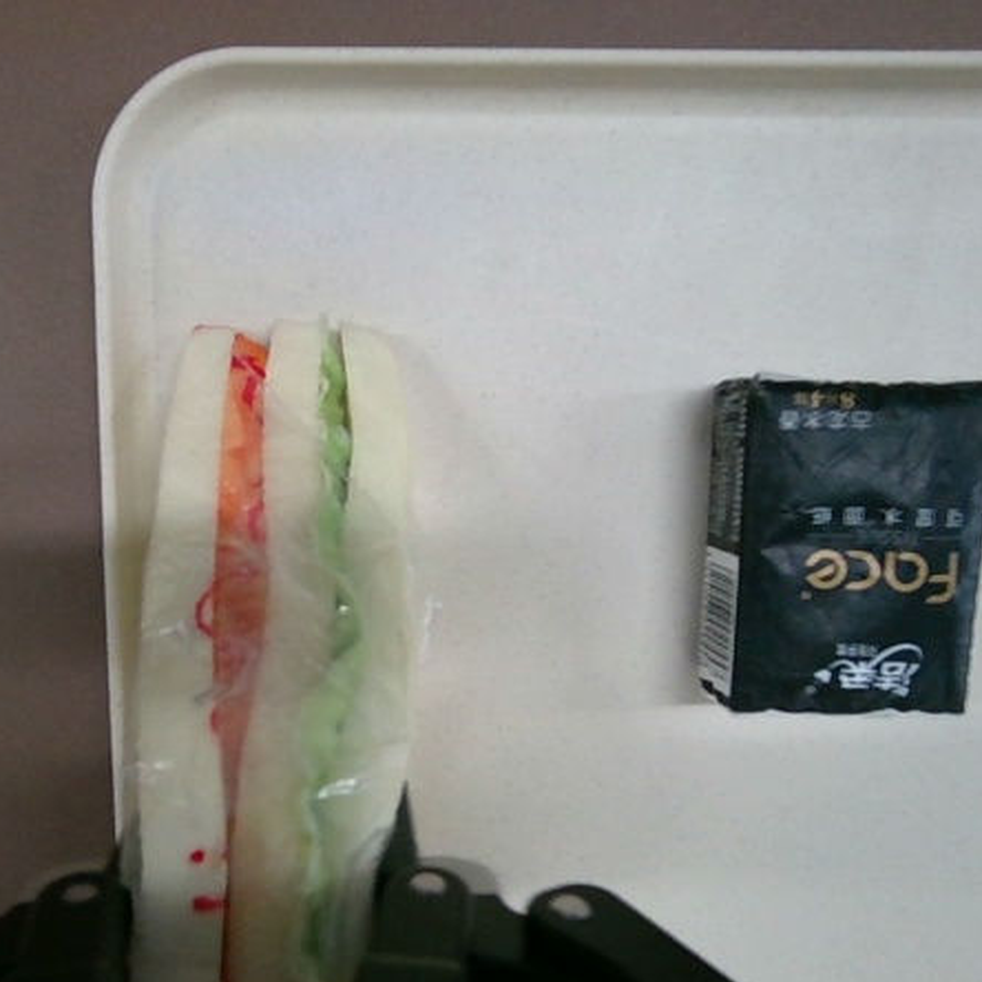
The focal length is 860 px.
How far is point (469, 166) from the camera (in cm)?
20.1
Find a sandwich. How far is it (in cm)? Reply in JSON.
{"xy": [273, 688], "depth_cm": 13.8}
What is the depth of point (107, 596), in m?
0.207
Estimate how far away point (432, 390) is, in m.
0.207
